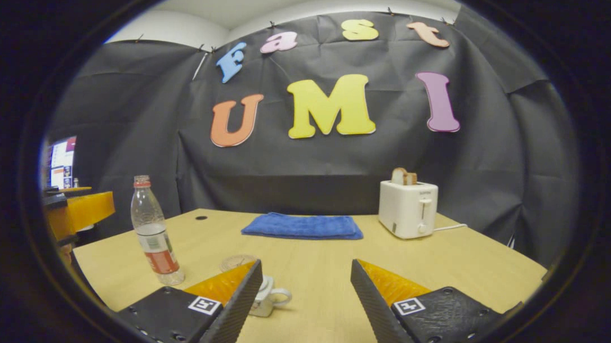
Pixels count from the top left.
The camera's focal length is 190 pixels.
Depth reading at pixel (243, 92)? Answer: 84.0 cm
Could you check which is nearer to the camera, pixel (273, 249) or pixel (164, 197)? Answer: pixel (273, 249)
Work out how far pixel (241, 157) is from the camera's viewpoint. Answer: 80.7 cm
